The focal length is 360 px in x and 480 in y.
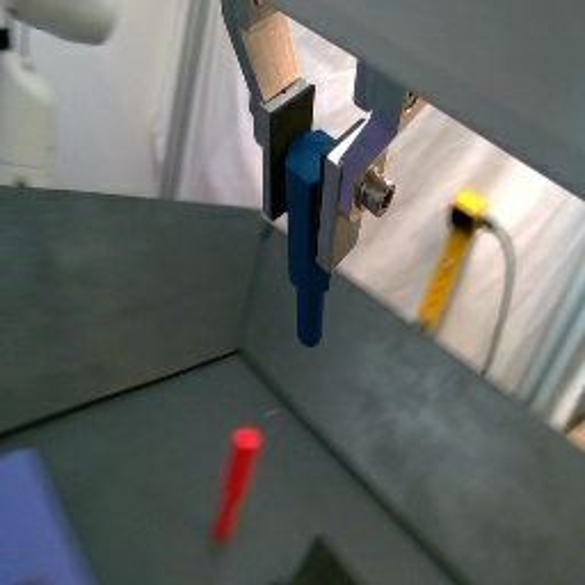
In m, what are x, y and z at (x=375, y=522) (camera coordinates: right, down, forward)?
(0.119, 0.224, 0.467)

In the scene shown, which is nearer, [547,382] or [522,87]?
[522,87]

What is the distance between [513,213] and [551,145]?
0.598 metres

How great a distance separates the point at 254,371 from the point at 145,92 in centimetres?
70.3

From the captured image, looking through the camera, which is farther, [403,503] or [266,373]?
[266,373]

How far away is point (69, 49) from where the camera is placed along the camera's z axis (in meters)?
0.827

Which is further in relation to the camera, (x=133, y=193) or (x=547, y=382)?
(x=133, y=193)

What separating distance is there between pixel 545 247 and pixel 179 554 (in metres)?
0.593

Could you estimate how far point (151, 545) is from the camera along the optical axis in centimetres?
34.5

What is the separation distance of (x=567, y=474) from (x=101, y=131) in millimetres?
1089

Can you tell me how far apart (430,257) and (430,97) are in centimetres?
60.9

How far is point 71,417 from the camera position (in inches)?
16.57

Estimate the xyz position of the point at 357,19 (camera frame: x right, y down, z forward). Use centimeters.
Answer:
(1.6, -4.7, 8.0)

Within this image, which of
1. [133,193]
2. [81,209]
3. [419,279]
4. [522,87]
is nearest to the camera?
[522,87]

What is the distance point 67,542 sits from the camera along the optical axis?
0.879 feet

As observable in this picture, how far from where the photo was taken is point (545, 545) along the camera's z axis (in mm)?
431

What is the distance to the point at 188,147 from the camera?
97.6 centimetres

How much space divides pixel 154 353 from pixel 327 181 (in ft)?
1.483

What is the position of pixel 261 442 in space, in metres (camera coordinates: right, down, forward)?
(-0.034, 0.155, 0.502)

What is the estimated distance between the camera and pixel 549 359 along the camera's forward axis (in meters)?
0.526

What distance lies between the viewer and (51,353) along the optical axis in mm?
412

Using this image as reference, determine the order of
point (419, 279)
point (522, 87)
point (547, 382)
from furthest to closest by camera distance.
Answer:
point (419, 279) > point (547, 382) > point (522, 87)

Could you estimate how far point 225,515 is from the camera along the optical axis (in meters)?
0.364
